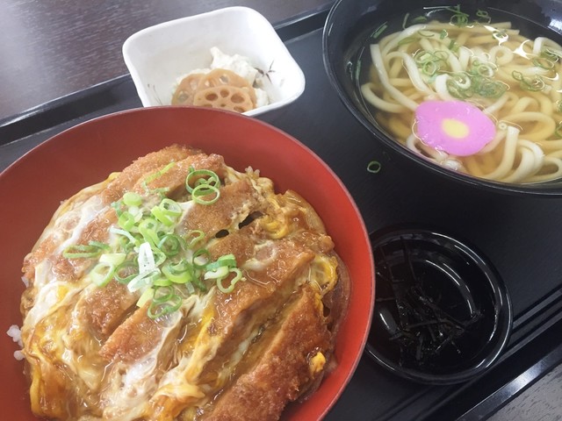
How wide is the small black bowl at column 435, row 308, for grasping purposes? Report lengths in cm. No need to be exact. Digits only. 9
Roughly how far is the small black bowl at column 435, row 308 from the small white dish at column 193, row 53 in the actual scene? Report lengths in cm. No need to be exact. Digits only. 21
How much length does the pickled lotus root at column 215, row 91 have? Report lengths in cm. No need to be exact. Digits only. 5
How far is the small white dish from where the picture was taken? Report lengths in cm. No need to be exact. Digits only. 42
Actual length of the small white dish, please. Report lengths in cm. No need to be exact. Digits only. 10
